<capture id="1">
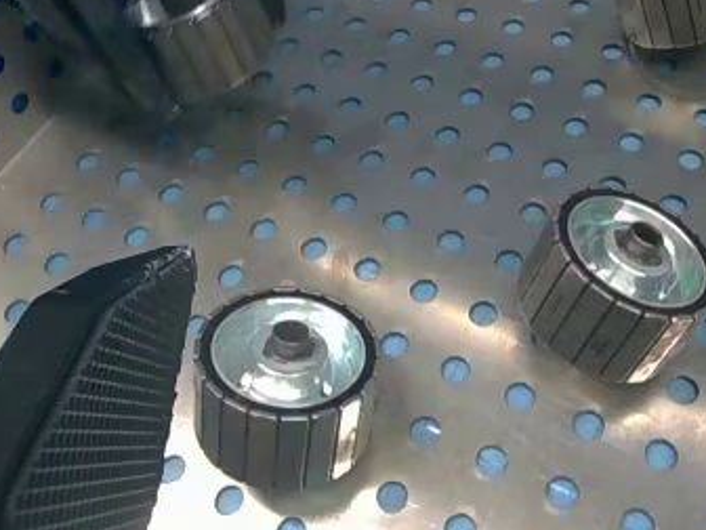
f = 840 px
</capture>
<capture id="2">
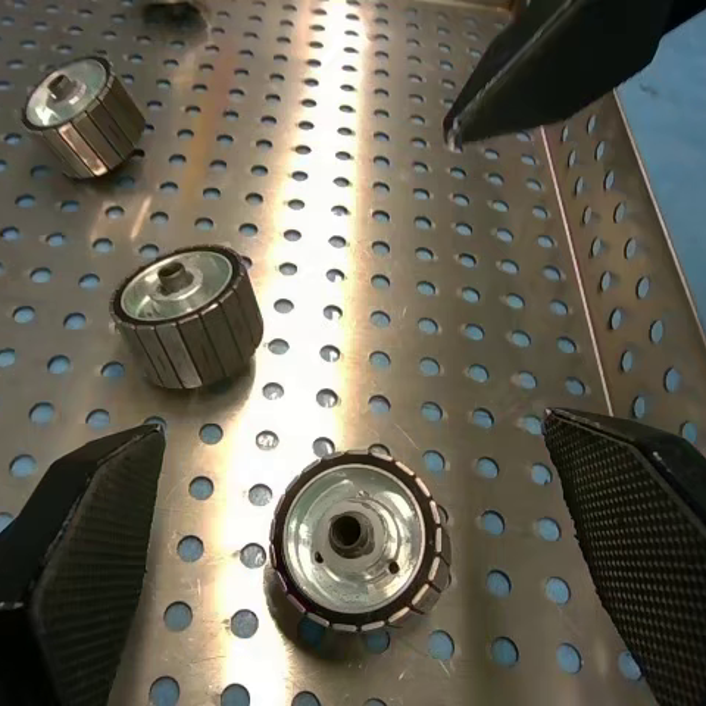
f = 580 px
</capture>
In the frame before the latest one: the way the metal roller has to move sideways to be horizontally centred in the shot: left.
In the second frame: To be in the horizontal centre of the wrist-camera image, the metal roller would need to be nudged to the right.
